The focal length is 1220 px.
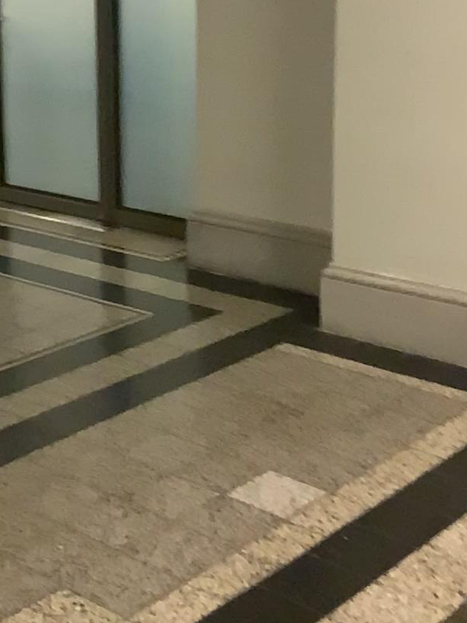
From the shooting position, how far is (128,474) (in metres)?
3.50

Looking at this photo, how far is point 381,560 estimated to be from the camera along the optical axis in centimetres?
309

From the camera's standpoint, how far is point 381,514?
3.32m

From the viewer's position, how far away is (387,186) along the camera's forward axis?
4.45 metres

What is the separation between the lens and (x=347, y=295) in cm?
461

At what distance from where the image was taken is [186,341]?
4.52 meters

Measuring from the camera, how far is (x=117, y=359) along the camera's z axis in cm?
434

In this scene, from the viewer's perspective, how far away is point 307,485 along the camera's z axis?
11.3 feet
